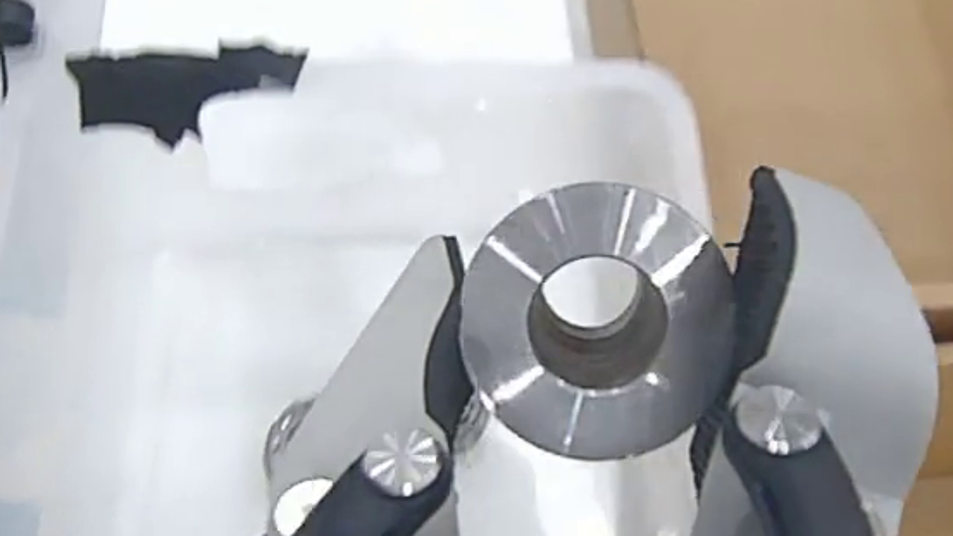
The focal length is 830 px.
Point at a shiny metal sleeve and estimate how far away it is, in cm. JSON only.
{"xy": [598, 416], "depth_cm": 11.3}
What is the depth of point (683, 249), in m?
0.115
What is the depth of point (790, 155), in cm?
35.2
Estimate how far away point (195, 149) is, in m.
0.261
